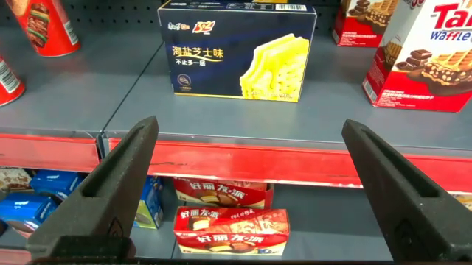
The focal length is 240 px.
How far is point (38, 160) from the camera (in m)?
0.282
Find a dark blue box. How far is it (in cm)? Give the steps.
Pixel: (236, 51)
Edges: (165, 44), (308, 52)
Apparent span = √((308 - 165)² + (52 - 44)²) = 143 px
Actual span ≈ 15.9 cm
Distance from the camera = focal length · actual span / apparent span = 240 · 15.9 / 143 = 26.7 cm
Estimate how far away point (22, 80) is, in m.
0.347
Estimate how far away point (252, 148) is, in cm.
26.0
